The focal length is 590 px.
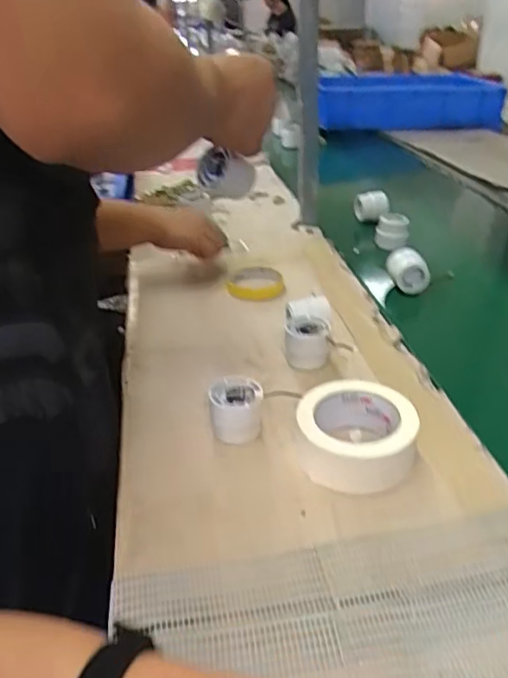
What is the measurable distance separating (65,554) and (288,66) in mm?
2589

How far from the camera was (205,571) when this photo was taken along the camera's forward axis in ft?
1.480

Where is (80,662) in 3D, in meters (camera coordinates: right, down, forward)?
(-0.084, 0.156, 0.280)

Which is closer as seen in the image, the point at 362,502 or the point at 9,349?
the point at 9,349

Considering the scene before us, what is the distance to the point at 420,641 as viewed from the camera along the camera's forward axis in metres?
0.402

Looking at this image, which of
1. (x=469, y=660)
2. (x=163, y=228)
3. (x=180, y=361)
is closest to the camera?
(x=469, y=660)

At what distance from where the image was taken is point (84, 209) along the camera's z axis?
0.479 metres

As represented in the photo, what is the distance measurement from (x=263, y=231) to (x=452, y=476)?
2.402 ft

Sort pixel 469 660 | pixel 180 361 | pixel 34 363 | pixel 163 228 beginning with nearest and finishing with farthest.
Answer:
pixel 469 660
pixel 34 363
pixel 180 361
pixel 163 228

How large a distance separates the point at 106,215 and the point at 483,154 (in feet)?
3.885

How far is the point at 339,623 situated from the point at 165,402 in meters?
0.307

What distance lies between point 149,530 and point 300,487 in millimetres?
139

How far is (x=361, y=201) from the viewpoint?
3.633 ft

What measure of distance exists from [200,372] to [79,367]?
21.5 cm

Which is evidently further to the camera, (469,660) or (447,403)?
(447,403)

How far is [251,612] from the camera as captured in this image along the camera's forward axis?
420 millimetres

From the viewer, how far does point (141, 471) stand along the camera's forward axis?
1.804 ft

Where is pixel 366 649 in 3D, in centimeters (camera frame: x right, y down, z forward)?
(7.7, 21.2, 39.9)

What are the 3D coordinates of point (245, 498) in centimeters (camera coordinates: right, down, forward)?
(-0.7, 14.2, 51.9)

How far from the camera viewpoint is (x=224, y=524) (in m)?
0.497

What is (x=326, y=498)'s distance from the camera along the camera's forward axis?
52.2cm

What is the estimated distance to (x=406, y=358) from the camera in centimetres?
69.5
